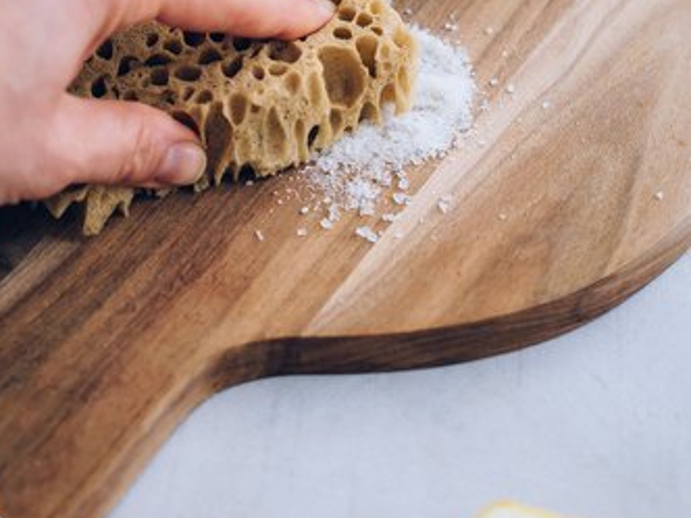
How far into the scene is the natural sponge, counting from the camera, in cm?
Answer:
66.5 cm, roughly.
